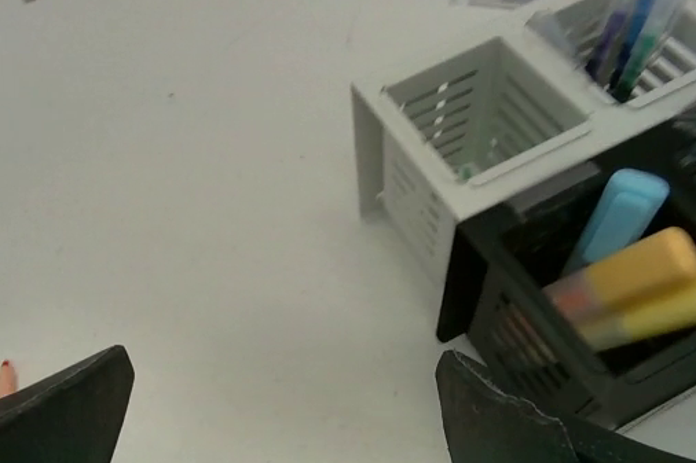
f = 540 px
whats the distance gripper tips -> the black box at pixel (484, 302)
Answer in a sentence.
The fingertips are 16.8 centimeters from the black box at pixel (484, 302).
